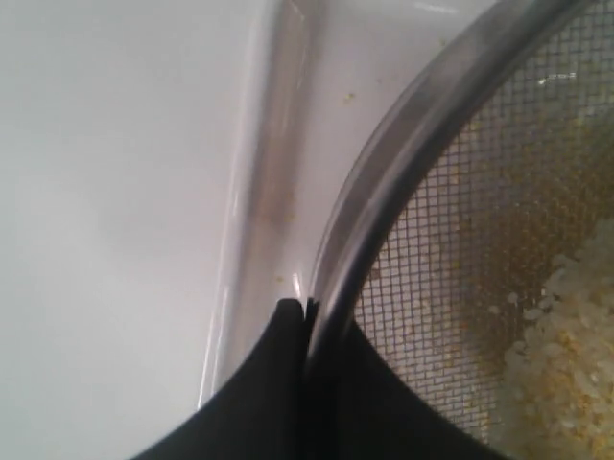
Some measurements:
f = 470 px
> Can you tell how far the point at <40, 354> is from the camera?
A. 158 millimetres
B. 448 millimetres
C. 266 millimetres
A
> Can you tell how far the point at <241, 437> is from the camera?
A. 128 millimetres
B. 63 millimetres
B
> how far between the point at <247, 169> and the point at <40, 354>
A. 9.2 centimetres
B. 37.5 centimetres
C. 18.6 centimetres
A
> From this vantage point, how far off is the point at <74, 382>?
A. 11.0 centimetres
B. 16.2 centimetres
B
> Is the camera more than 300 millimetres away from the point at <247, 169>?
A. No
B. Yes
A
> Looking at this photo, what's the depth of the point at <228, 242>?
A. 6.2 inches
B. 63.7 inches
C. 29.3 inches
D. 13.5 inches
A
